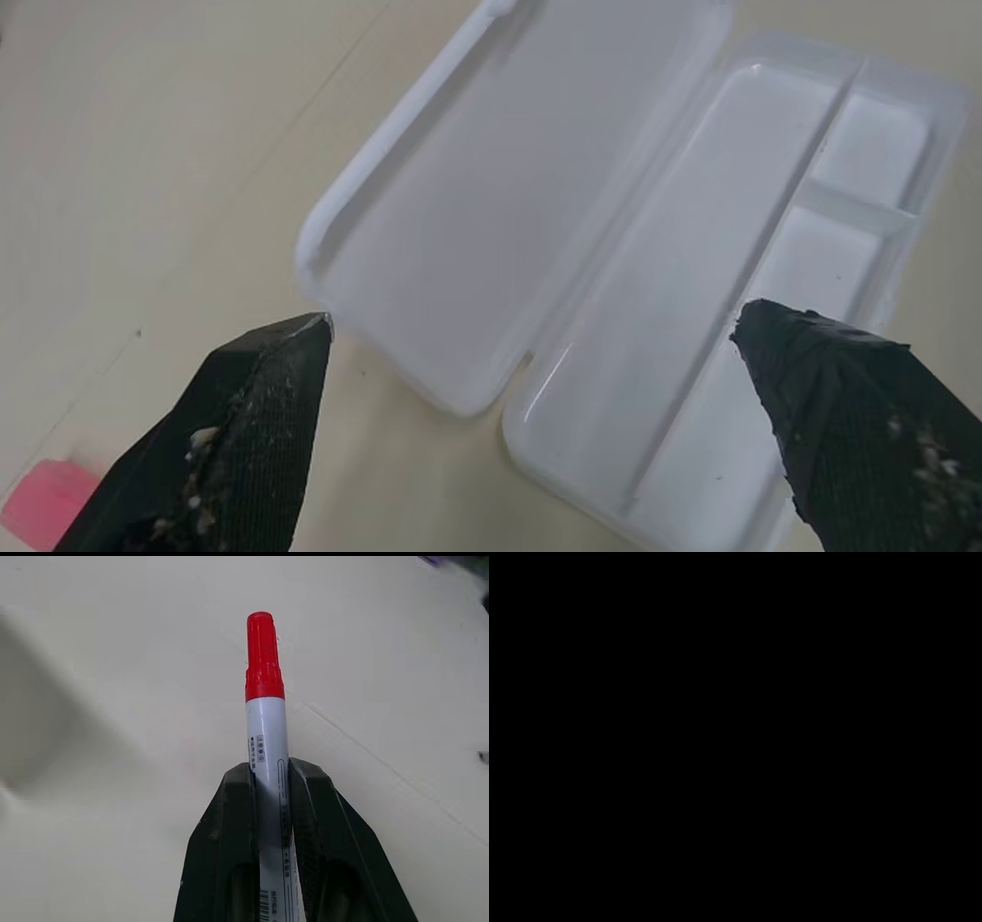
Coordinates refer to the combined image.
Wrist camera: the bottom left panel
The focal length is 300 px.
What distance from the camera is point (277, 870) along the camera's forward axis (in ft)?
0.278

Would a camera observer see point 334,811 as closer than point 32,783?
Yes

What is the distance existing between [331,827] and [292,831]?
2.6 cm

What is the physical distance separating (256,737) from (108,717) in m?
0.124

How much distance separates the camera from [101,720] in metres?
0.182

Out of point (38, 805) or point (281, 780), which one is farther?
point (38, 805)

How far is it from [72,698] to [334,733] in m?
0.170

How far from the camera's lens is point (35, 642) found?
19.4 cm

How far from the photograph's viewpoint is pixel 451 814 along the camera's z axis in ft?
0.639

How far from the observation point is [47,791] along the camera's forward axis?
164 mm

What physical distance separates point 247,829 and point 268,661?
57 mm

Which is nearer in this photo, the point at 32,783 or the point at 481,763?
the point at 32,783

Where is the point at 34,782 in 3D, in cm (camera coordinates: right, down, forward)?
(-11.3, 2.4, 16.4)

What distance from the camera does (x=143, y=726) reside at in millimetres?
183

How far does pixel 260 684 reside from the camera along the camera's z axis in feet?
0.315

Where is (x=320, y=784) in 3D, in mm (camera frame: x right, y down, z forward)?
(20, 11, 76)

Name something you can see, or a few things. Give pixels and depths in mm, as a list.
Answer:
- red marker (263, 708): 94 mm

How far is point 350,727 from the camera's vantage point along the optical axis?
20.7 centimetres
